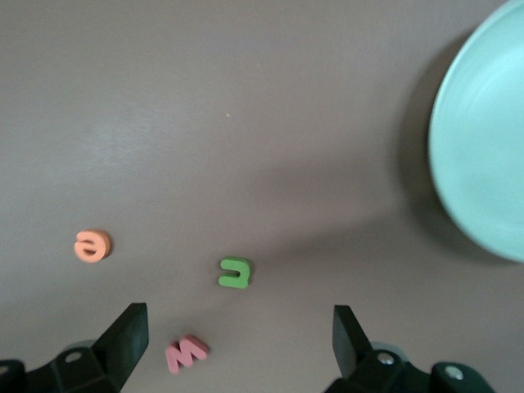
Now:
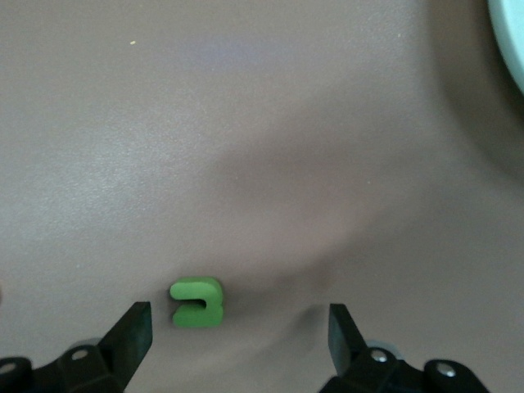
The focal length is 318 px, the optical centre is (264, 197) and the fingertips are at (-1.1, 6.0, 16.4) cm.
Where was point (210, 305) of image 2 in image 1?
[242, 275]
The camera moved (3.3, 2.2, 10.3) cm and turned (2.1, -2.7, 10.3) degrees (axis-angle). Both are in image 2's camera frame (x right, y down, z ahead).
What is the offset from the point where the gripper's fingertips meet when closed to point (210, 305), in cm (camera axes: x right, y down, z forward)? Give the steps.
Match in image 1: (242, 275)
Lens distortion: small
Corrected for the turn = (242, 275) rotated by (-2.1, 2.7, -10.3) degrees = (272, 289)
Parallax in x = 272 - 210 = 62 px
Pixels from centre = 272 - 264 = 8 px
Depth = (focal length × move right - pixels from centre × move ahead) / parallax = (318 × 3.3 - 8 × 10.3) / 62 = (1049.4 - 82.4) / 62 = 967 / 62 = 15.6 cm
Right of the camera = (x - centre x) × depth / focal length = (210 - 264) × 15.6 / 318 = -2.6 cm
Down from the camera = (y - centre y) × depth / focal length = (305 - 197) × 15.6 / 318 = 5.3 cm
Offset = (right, down, depth) - fingertips = (-2.6, 5.3, 15.6) - (-1.1, 6.0, 16.4) = (-1.5, -0.7, -0.8) cm
Between the fingers? yes
